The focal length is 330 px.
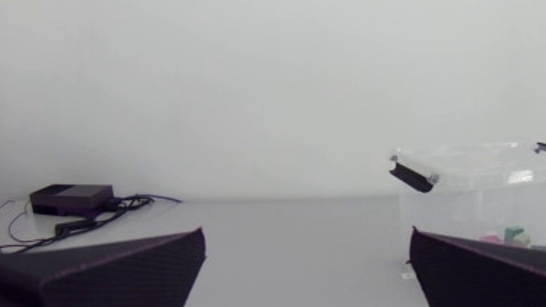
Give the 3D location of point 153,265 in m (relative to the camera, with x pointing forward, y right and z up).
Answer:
(0.077, -0.031, -0.029)

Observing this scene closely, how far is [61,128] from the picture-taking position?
83.8cm

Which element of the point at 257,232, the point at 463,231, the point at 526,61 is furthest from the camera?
the point at 526,61

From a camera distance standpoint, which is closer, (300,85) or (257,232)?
(257,232)

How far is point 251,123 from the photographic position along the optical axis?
2.582ft

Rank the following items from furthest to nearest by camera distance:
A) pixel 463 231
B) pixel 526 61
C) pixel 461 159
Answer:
pixel 526 61
pixel 461 159
pixel 463 231

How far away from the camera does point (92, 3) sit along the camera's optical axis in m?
0.766

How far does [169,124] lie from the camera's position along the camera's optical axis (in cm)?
80.6

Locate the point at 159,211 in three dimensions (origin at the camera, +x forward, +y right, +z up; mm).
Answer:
(760, -281, -140)

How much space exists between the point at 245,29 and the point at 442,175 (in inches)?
23.76

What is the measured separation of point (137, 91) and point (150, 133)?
0.116 metres

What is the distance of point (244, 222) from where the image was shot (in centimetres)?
67.1

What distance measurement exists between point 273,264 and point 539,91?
86.2cm

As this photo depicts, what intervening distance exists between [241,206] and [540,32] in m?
0.979

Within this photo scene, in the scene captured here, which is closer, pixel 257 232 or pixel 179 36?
pixel 257 232

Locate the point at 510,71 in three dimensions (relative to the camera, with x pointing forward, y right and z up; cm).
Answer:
(69.6, 64.0, 22.8)

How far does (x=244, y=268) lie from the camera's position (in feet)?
1.582

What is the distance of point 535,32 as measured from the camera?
665mm

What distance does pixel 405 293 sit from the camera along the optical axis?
373 mm

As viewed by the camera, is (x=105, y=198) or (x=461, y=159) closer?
(x=461, y=159)

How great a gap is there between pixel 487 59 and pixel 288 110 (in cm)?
54.7

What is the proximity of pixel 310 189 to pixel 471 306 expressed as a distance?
0.743 m

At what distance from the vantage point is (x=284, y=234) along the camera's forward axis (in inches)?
23.78
